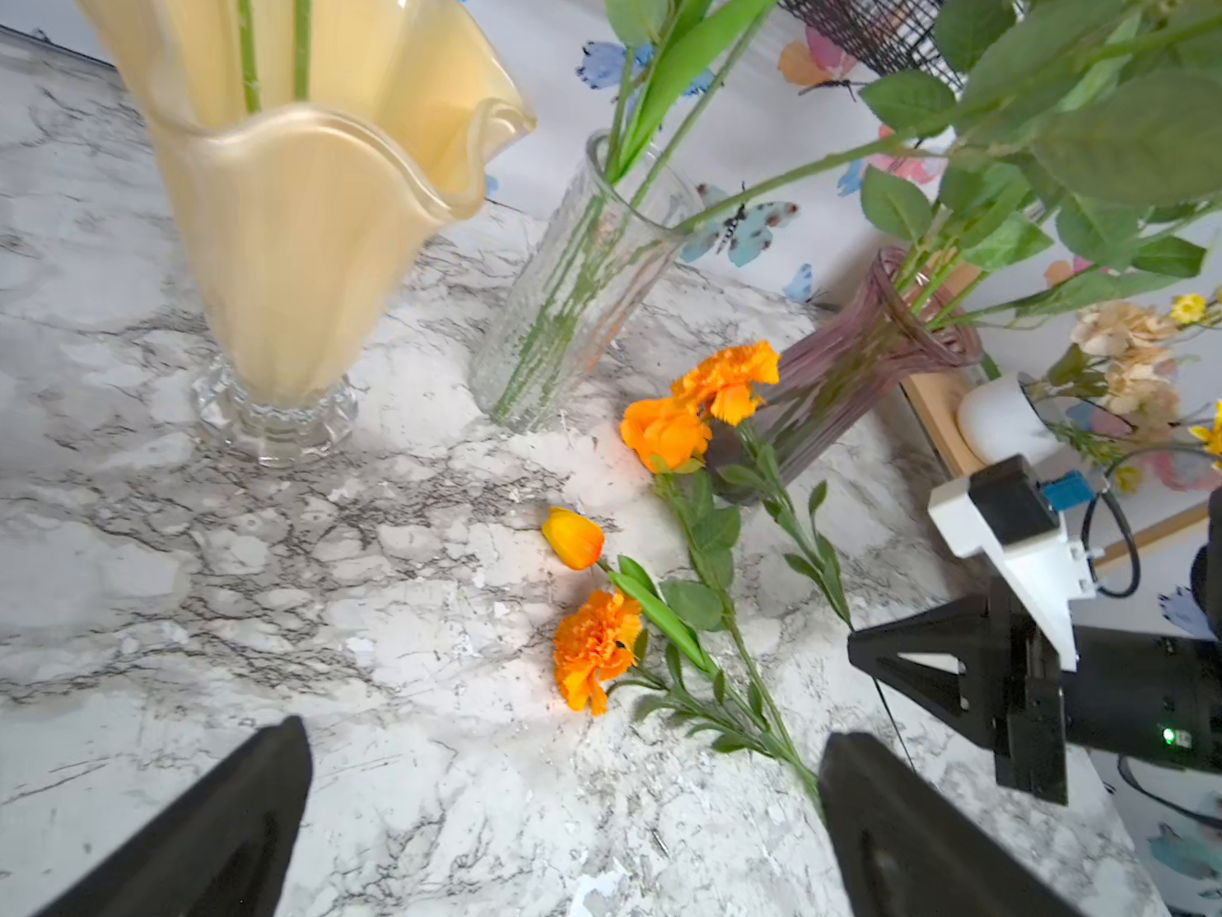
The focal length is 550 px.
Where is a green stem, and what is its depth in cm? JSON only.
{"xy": [244, 1], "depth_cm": 20.1}
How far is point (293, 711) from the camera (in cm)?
27.9
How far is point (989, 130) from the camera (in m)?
0.202
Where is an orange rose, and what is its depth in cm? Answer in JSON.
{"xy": [662, 426], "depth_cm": 43.2}
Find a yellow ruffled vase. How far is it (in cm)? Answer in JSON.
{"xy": [310, 189], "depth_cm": 16.9}
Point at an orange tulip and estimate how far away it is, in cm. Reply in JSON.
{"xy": [574, 536], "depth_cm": 37.1}
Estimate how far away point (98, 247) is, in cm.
34.0
